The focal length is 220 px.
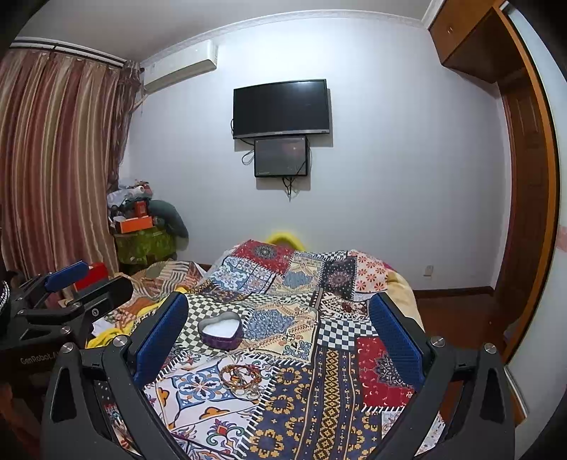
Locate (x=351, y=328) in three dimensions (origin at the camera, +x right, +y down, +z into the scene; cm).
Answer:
(17.5, 22.1, 45.6)

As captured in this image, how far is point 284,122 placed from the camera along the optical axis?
56.35 inches

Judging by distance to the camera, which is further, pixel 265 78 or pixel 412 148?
pixel 265 78

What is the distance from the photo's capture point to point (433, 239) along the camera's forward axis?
4.632 ft

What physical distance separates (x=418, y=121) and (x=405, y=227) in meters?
0.83

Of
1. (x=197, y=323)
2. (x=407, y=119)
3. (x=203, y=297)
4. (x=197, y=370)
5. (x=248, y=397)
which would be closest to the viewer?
(x=248, y=397)

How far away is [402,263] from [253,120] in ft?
5.24

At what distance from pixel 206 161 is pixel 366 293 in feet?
5.19

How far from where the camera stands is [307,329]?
0.43 meters

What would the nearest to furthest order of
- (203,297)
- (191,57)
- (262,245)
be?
(203,297) < (262,245) < (191,57)

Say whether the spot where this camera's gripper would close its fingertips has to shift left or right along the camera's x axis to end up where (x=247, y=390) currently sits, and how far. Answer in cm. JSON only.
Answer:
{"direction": "left", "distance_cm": 4.5}

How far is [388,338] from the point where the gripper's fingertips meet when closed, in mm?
69

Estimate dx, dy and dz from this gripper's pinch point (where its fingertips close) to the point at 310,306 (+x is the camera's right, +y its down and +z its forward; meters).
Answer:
(0.097, 0.169, 0.462)

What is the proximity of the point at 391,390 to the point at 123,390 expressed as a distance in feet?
1.28

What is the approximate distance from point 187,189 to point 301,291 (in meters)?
1.52

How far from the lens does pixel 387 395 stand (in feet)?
0.82

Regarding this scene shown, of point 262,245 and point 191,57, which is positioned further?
point 191,57

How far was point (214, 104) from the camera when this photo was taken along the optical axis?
5.205 ft

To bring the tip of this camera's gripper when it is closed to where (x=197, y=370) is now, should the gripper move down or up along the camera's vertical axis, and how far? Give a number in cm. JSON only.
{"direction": "down", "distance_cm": 19.8}

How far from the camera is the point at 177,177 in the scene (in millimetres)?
1817

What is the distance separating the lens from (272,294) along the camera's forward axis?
28.46 inches

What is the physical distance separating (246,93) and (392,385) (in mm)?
1842

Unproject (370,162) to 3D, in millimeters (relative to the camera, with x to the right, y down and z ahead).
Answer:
(677, -518, 1416)

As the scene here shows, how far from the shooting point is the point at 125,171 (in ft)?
6.22

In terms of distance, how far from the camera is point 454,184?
49.68 inches

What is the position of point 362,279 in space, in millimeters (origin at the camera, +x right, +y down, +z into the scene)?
(332, 175, 786)

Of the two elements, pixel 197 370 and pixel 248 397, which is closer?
pixel 248 397
